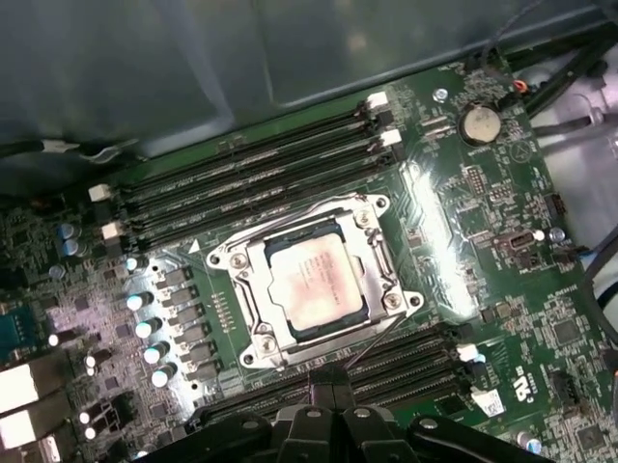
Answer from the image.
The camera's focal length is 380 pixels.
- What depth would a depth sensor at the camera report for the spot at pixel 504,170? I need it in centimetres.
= 21.2
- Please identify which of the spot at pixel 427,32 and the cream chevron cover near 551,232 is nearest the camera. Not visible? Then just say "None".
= None
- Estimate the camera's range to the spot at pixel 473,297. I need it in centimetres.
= 20.8
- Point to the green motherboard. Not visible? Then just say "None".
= 483,206
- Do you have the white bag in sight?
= no
